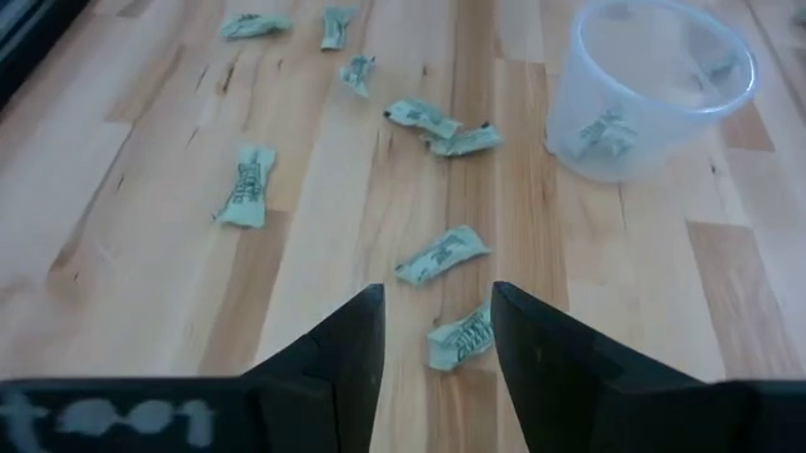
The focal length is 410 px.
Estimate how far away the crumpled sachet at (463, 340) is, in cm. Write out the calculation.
True size ≈ 2.0 cm
Endpoints: (453, 322), (472, 355)
Apparent size = √((472 − 453)² + (355 − 322)²) = 38 px
Distance = focal length × true size ÷ apparent size = 410 × 2.0 ÷ 38 = 21.6 cm
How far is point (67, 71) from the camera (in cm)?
31.3
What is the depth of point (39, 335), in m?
0.217
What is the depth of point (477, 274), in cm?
24.9
